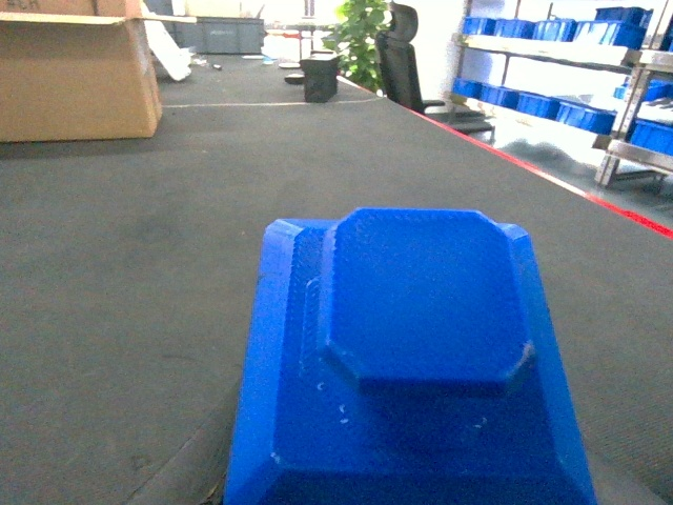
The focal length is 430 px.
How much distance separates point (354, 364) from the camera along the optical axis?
0.06m

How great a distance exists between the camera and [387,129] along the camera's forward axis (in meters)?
1.14

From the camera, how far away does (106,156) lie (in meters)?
0.88

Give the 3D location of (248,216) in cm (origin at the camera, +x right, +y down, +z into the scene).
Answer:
(-15.2, -7.2, 65.9)

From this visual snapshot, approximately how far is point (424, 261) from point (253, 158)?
89.1 cm

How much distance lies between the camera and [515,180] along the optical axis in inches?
33.44

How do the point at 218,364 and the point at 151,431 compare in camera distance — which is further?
the point at 218,364

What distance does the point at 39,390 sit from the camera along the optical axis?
34.9 cm

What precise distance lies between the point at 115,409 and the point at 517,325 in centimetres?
36.0

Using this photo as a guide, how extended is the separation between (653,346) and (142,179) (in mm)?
803

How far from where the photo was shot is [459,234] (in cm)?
6.9

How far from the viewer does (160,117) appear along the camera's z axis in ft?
3.78

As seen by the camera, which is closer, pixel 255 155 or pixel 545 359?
pixel 545 359

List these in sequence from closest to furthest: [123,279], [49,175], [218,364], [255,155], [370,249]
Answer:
[370,249]
[218,364]
[123,279]
[49,175]
[255,155]

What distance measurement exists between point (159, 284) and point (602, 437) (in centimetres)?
45.9

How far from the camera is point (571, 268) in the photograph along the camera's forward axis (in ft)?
1.82

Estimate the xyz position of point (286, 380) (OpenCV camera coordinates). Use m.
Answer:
(-0.009, 0.017, 0.062)

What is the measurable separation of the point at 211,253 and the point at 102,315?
6.19 inches

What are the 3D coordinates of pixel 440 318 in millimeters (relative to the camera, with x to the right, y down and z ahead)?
(13, 8, 61)

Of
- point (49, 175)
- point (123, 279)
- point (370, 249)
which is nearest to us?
point (370, 249)

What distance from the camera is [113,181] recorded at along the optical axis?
0.77 m

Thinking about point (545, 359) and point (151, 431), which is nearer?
point (545, 359)
